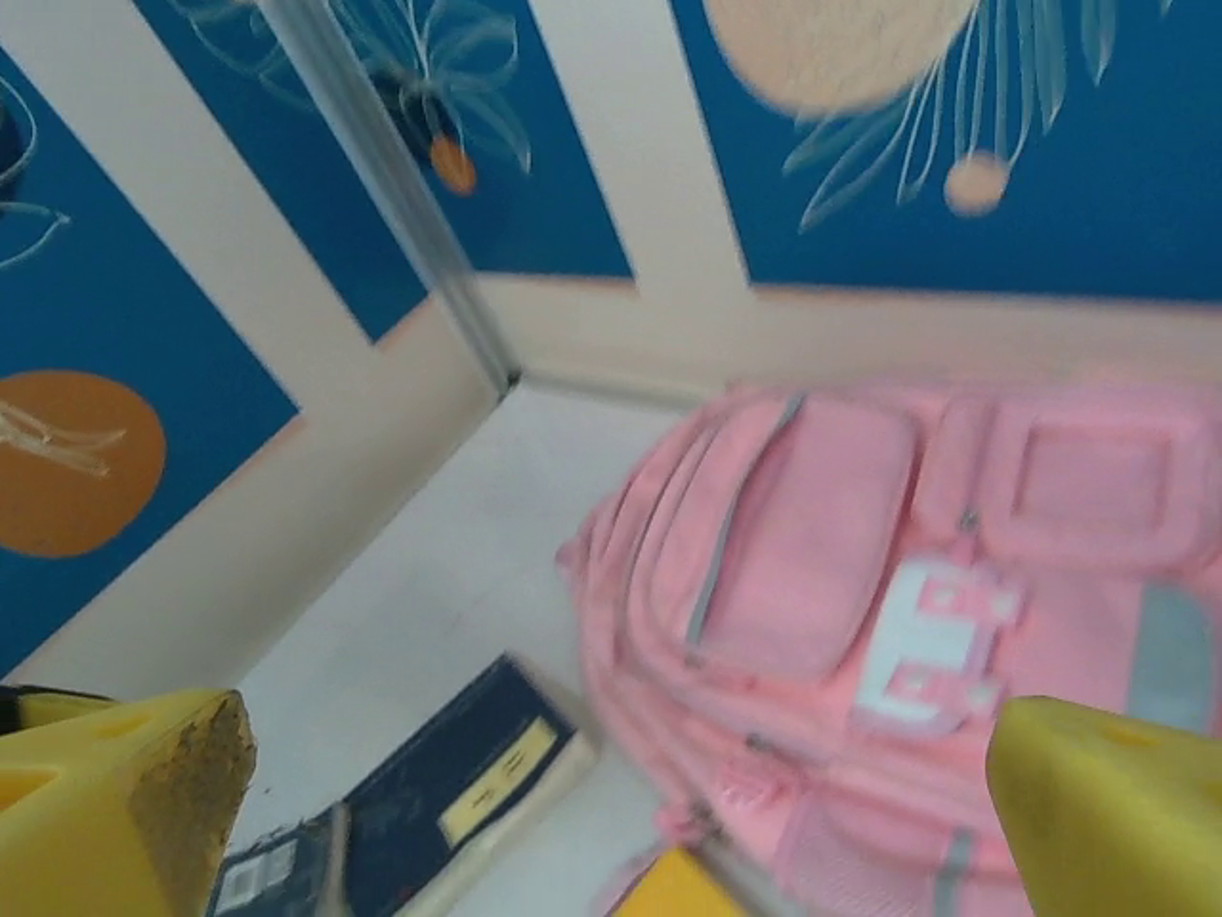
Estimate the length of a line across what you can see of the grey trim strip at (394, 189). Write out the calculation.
True size ≈ 5.9 cm
Opposite edges: (374, 201), (420, 174)
Size in pixels = √((420 - 374)² + (201 - 174)²) = 53 px
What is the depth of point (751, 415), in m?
0.570
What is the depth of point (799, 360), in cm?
67.1
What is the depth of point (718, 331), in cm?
70.5
